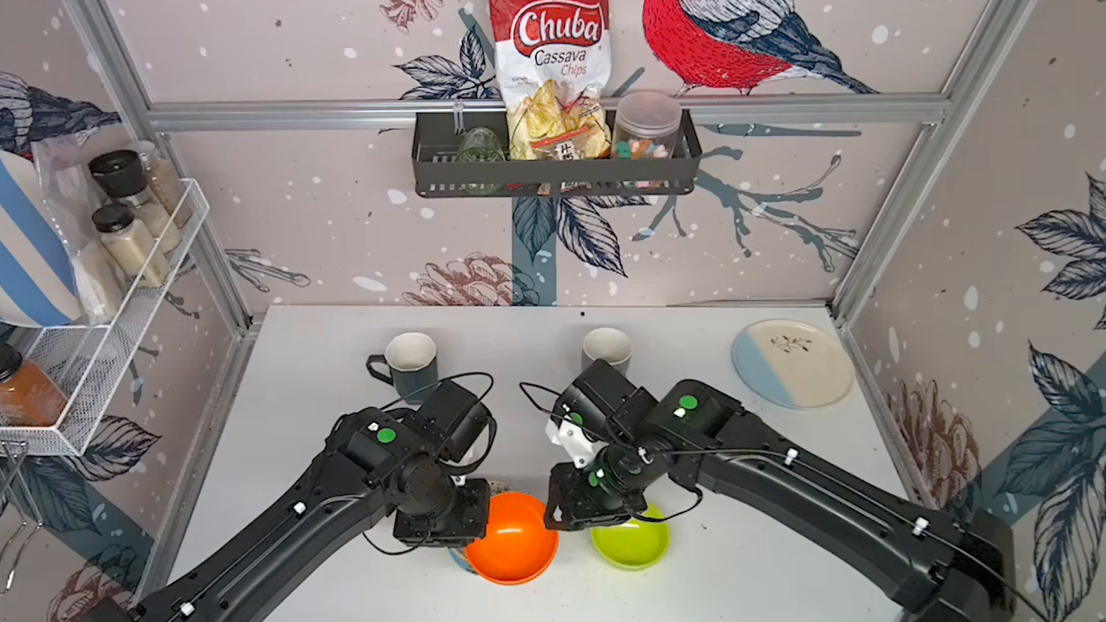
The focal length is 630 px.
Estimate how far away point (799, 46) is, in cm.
91.3
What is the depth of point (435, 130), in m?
0.949
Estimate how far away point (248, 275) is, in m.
1.203
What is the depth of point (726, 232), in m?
1.179
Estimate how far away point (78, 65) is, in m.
0.848
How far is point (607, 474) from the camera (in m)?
0.638
